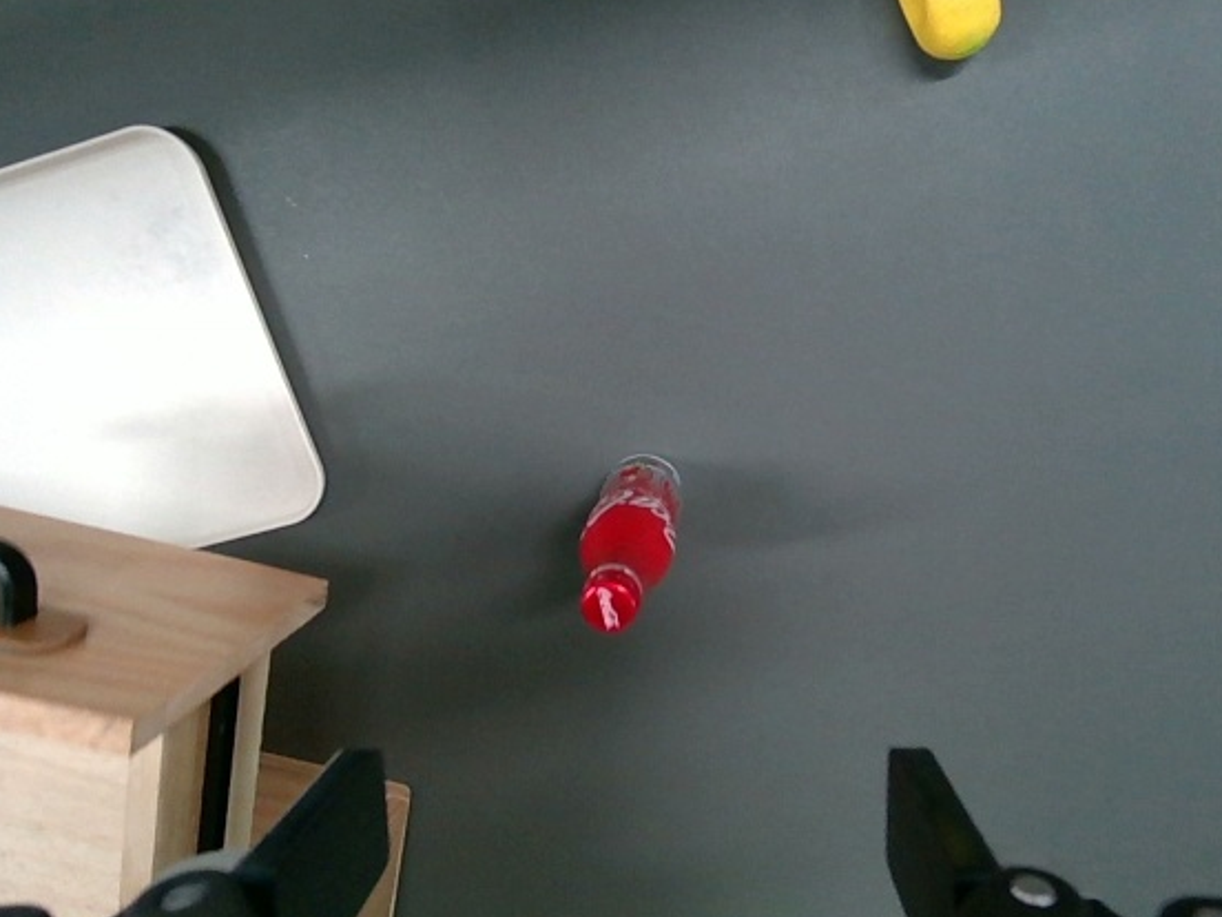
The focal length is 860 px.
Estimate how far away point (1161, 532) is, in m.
0.575
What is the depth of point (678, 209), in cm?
53.3
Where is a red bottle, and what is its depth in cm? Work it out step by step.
Location: (629, 537)
Edges: (580, 539), (673, 549)
Size in pixels = √((673 − 580)² + (549 − 539)²) = 94 px
True size ≈ 5.1 cm
Depth = focal length × true size / size in pixels = 860 × 5.1 / 94 = 46.7 cm
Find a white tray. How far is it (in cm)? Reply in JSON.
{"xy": [127, 395], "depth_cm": 58.3}
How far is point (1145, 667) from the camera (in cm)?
60.1
